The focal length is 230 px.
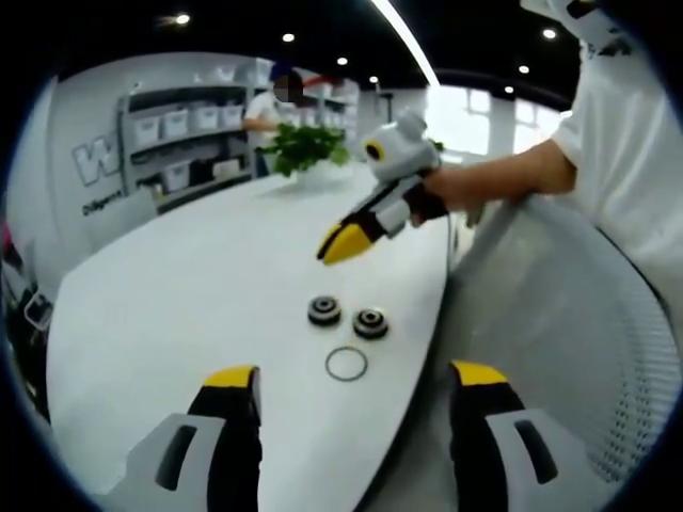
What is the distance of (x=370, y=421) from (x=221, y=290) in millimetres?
300

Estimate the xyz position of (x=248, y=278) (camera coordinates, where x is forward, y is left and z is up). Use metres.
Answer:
(0.363, 0.174, -0.030)

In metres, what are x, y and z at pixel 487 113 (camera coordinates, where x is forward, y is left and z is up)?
(3.358, -2.905, 3.110)

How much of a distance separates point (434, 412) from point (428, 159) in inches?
10.49

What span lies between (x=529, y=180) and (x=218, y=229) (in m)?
0.714

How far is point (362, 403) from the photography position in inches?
7.25

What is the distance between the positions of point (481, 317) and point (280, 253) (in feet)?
1.217

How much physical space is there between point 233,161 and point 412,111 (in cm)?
267.9

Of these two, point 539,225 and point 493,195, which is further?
point 493,195

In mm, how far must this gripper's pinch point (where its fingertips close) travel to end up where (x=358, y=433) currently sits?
101

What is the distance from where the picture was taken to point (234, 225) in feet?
1.933

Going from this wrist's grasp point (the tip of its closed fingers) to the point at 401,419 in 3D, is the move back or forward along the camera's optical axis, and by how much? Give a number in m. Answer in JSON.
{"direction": "forward", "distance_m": 0.051}

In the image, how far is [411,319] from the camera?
280mm

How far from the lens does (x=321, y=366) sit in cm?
22.2

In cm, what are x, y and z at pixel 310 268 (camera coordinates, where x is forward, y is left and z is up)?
(39.0, 6.8, -1.2)

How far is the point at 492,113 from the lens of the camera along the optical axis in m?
3.296

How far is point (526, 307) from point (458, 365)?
127mm

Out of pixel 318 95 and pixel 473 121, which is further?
pixel 473 121

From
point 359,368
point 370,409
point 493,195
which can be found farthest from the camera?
point 493,195

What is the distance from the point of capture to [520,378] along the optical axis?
0.396 ft

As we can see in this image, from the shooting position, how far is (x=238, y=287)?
0.342 meters

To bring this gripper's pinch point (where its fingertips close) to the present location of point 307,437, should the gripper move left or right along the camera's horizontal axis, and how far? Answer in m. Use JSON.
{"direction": "left", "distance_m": 0.040}

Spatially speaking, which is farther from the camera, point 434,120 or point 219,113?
point 434,120

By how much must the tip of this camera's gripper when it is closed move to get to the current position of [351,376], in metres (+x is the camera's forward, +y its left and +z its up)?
(0.096, 0.001, -0.059)

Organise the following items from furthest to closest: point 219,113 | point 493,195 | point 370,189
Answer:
point 219,113 > point 370,189 > point 493,195

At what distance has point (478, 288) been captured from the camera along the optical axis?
27.7 cm

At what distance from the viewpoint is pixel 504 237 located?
26.7 cm
